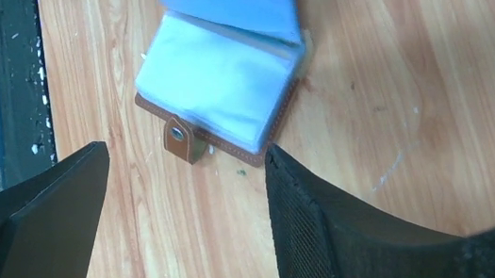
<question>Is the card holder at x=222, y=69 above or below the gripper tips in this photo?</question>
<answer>Above.</answer>
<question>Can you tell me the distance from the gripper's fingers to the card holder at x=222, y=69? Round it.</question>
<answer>10cm.</answer>
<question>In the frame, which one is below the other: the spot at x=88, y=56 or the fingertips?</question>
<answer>The fingertips.</answer>
